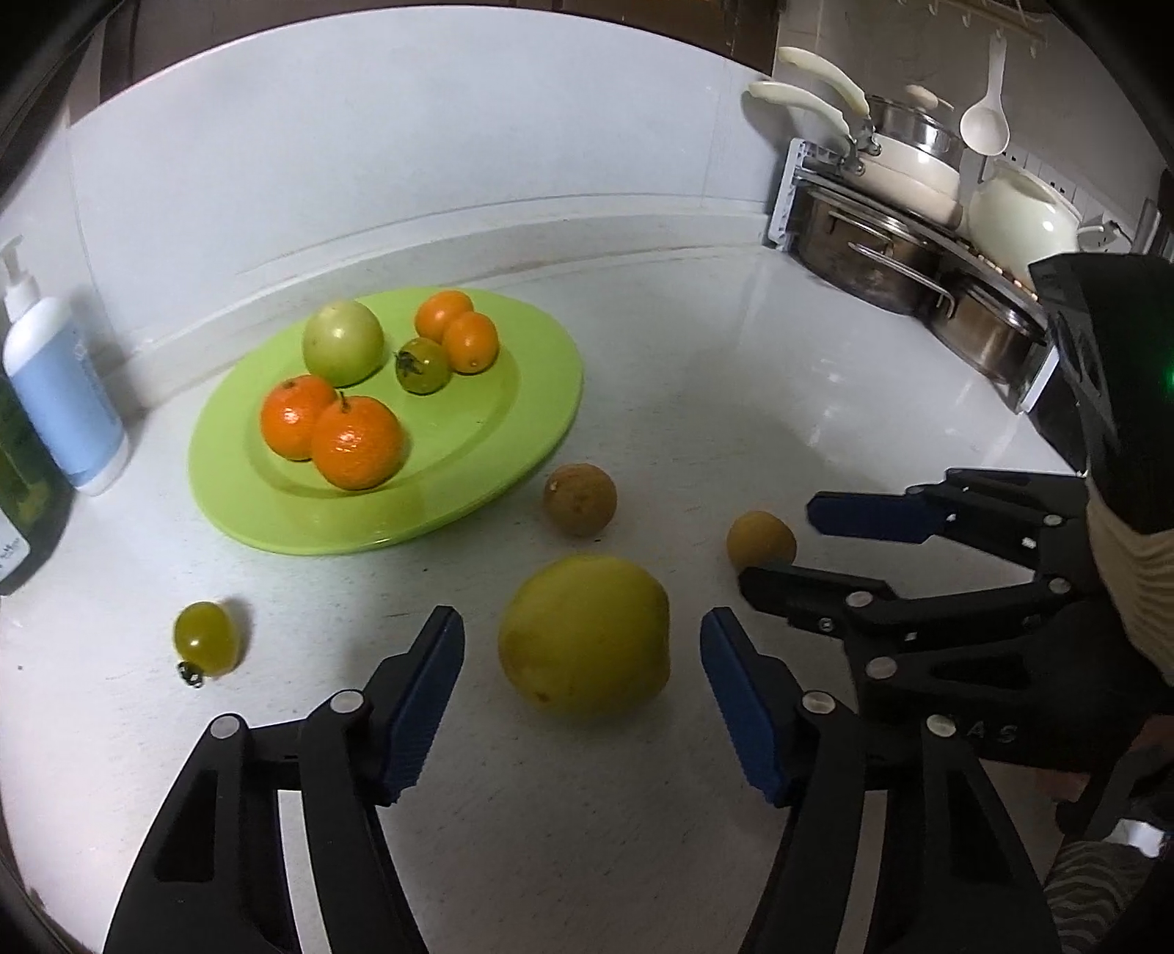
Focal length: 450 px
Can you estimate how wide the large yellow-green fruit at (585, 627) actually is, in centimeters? 4.6
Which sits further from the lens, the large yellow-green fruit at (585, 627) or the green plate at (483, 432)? green plate
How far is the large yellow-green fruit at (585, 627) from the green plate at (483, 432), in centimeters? 12.6
